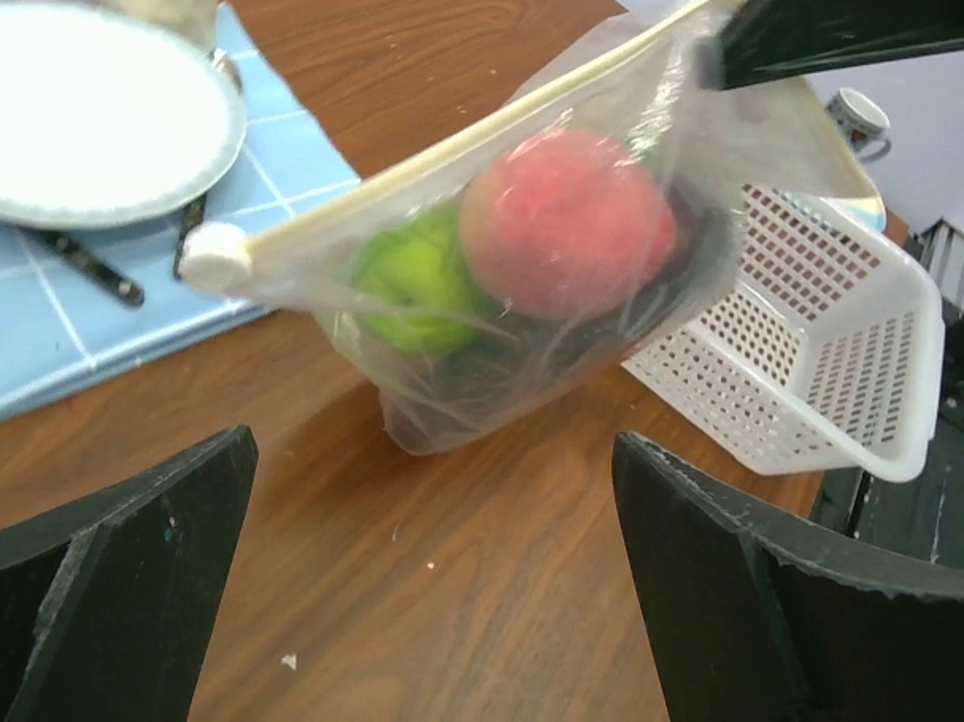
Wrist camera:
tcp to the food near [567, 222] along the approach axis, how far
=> 80 mm.
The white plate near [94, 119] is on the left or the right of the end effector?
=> Left.
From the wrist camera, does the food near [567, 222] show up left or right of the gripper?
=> Right.
